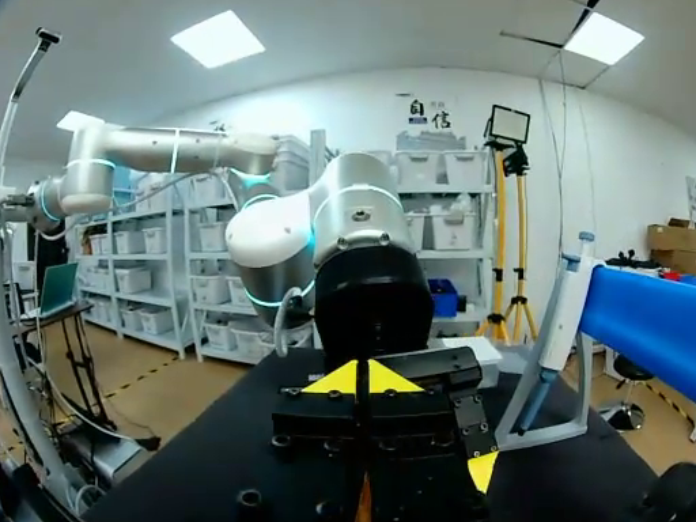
Question: Pixel (462, 142) is how far from the camera?
Answer: That's 214 centimeters.

Question: What's the depth to the pipette @ (562, 316)?
Answer: The camera is 22 centimeters from the pipette @ (562, 316).

Question: How much distance separates the camera from pixel (205, 359)?
Answer: Around 227 centimeters.

Question: What distance is pixel (309, 83) from the camera at?
Answer: 237 centimeters or so.

Question: Pixel (161, 379) further away than pixel (176, 222)?
Answer: no

Question: Can you tell me which is farther away, pixel (537, 276) or pixel (215, 106)?
Answer: Pixel (215, 106) is more distant.

Question: Based on this photo, what's the distance between pixel (537, 276) and the pipette @ (562, 316)?
Answer: roughly 235 centimeters

